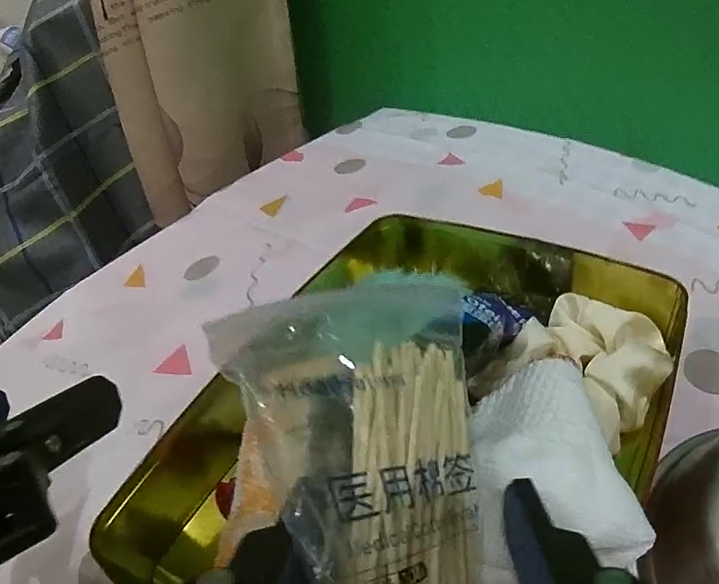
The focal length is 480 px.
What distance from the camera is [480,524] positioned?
11.4 centimetres

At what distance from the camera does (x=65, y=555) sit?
0.639 feet

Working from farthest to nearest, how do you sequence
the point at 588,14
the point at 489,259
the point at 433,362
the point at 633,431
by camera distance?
the point at 588,14, the point at 489,259, the point at 633,431, the point at 433,362

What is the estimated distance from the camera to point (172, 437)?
186 millimetres

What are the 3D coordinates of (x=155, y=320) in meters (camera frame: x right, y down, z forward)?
(-0.153, 0.017, 0.333)

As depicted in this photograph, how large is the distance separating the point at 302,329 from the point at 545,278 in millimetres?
165

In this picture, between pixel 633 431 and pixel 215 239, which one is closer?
pixel 633 431

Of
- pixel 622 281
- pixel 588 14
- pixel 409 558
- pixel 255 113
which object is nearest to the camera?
pixel 409 558

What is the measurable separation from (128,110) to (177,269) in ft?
0.855

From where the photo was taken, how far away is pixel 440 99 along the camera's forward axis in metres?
0.534

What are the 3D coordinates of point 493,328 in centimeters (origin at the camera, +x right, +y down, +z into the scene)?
(5.3, 1.4, 18.4)

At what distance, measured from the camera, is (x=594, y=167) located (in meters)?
0.377

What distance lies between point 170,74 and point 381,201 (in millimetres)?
293

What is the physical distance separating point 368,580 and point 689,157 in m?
0.422

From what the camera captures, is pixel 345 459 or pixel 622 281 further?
pixel 622 281

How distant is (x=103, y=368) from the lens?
1.005 ft

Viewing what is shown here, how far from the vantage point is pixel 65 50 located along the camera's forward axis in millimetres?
599

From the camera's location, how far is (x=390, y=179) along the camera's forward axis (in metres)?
0.421

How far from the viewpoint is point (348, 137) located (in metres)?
0.528

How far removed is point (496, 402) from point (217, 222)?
0.349 m

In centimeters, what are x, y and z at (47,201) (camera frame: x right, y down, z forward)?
(-49.2, -15.8, 62.9)

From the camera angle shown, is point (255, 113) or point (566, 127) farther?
point (255, 113)

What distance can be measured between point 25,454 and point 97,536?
9.9 centimetres
